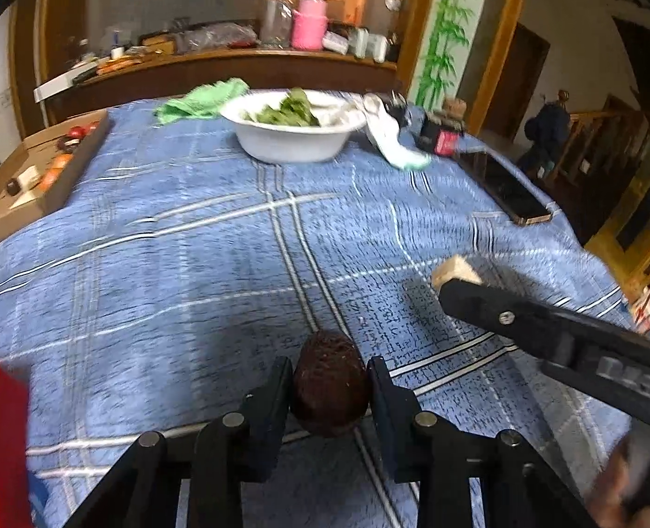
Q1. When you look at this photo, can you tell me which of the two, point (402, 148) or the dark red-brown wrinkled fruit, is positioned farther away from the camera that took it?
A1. point (402, 148)

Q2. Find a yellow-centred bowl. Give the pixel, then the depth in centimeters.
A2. Not found.

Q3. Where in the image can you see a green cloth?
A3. (202, 100)

